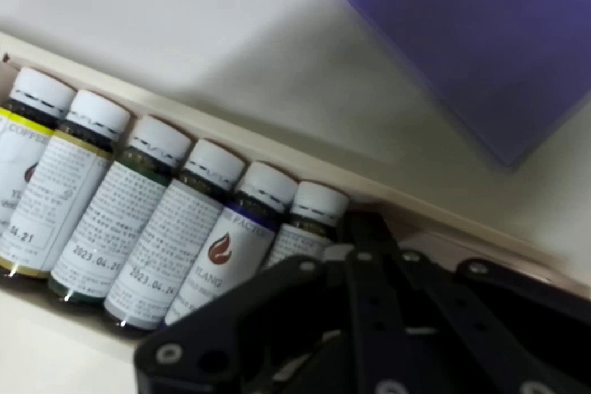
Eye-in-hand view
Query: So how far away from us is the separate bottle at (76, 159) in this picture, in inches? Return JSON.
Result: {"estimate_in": 6.2}
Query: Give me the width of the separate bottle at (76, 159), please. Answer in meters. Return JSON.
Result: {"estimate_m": 0.022}
